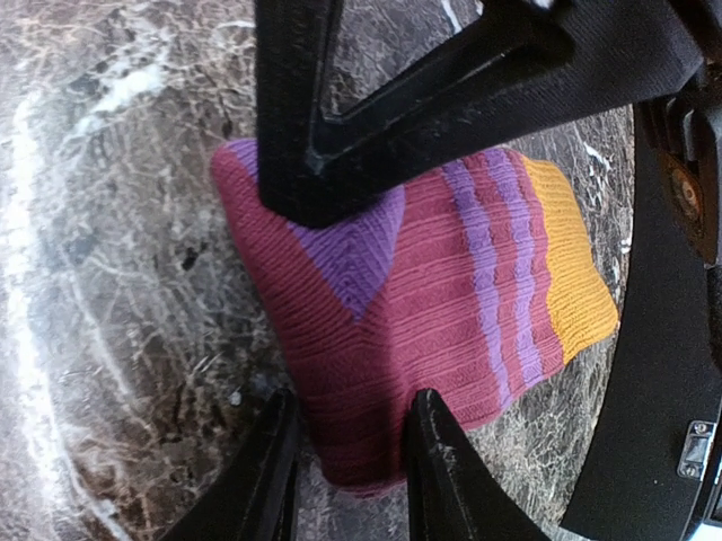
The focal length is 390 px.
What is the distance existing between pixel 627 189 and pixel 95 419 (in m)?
0.308

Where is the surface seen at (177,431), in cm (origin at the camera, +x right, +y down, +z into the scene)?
(-4.1, 3.8, 8.1)

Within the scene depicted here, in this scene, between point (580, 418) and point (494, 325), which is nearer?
point (494, 325)

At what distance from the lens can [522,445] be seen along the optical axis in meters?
0.147

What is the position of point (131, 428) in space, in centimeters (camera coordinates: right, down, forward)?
(-5.1, 3.7, 7.5)

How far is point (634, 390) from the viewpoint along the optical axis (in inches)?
6.96

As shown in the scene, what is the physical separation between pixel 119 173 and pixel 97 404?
0.174 ft

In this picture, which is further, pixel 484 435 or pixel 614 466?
pixel 614 466

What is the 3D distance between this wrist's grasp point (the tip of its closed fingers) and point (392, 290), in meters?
0.032

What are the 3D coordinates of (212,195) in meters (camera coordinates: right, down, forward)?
(-0.033, -0.018, 0.087)

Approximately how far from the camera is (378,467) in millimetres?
89

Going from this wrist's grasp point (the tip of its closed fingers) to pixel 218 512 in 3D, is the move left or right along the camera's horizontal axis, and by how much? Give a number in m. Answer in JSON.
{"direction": "left", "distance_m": 0.018}

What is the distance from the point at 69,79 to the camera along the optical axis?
68mm

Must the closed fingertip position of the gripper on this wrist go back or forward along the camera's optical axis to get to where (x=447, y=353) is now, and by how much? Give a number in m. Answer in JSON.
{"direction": "forward", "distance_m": 0.024}

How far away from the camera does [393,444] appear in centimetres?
9.0

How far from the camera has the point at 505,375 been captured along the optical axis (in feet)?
0.376

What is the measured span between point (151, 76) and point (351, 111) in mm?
51

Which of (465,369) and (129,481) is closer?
(129,481)

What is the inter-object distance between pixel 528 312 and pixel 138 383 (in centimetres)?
11.9

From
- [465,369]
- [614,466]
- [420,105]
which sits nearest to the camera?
[420,105]

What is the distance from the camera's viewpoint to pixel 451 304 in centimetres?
10.6

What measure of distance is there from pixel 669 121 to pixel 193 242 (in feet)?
0.395

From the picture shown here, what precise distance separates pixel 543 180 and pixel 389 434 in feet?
0.338

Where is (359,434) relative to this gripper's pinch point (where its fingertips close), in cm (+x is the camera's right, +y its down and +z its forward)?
(0.1, 0.9, 0.7)

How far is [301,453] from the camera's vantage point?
0.097 metres

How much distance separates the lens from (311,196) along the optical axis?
76 millimetres

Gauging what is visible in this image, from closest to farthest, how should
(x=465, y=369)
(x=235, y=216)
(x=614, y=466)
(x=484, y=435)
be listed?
1. (x=235, y=216)
2. (x=465, y=369)
3. (x=484, y=435)
4. (x=614, y=466)
